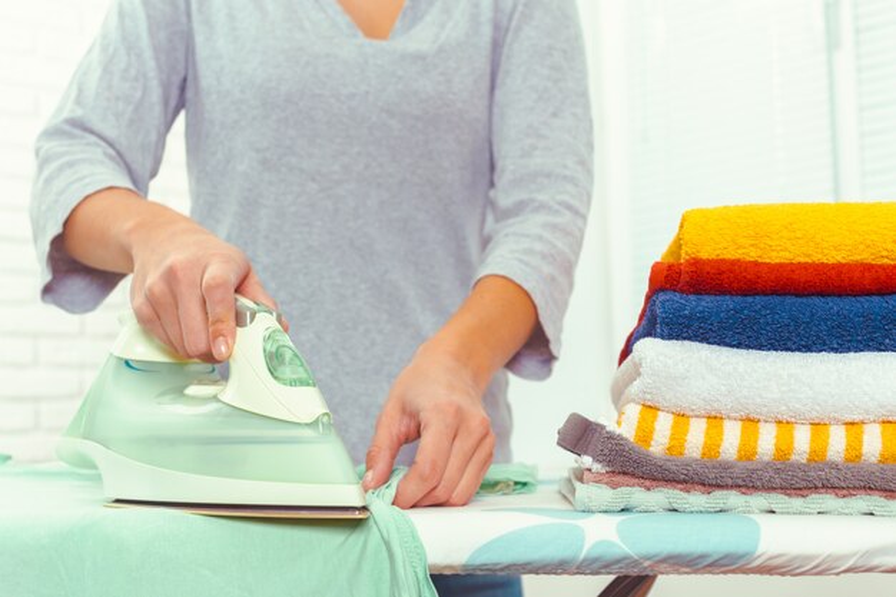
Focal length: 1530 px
What's the camera's distance to the steam iron? Answer in a sentence.
=> The steam iron lies at roughly 1.30m from the camera.
